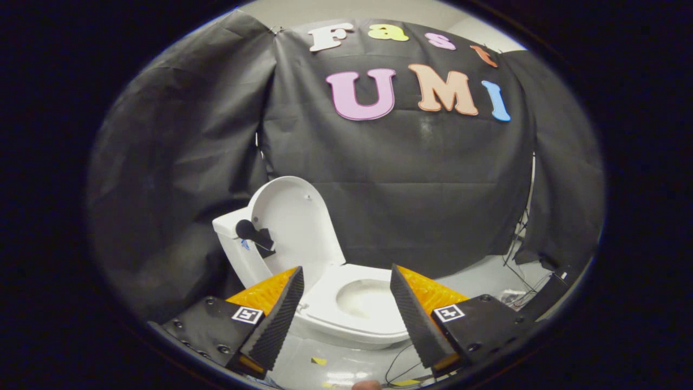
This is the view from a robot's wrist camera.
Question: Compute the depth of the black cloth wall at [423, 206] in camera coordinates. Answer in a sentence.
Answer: The black cloth wall at [423, 206] sits about 29.6 inches away.

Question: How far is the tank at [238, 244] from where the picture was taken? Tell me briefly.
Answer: Somewhere near 13.5 inches.

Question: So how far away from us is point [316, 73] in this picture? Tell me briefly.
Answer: 24.1 inches, roughly.

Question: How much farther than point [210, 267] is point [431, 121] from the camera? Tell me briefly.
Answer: Around 9.7 inches deeper.

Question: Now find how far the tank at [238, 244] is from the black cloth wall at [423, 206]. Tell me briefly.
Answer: About 28.4 inches.

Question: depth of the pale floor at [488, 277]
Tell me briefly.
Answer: Maybe 30.6 inches.

